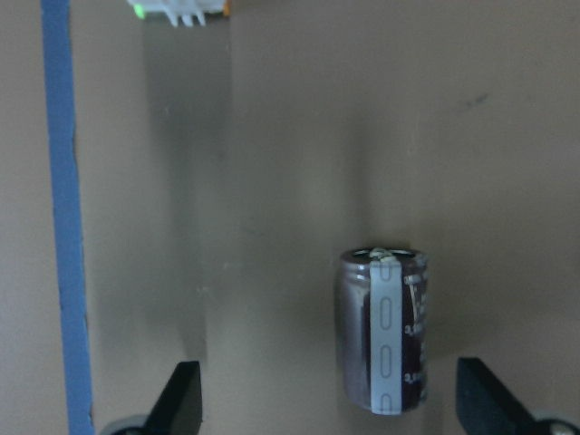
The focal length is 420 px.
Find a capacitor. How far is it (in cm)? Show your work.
Location: (381, 281)
Edge pixels: (380, 414), (382, 247)
Span in pixels = sqrt((382 - 380)^2 + (414 - 247)^2) = 167 px
Physical span ≈ 5.8 cm
Distance from the camera = focal length * physical span / span in pixels = 420 * 5.8 / 167 = 14.6 cm
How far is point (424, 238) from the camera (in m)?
0.164
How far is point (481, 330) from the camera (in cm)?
16.9
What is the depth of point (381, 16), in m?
0.154
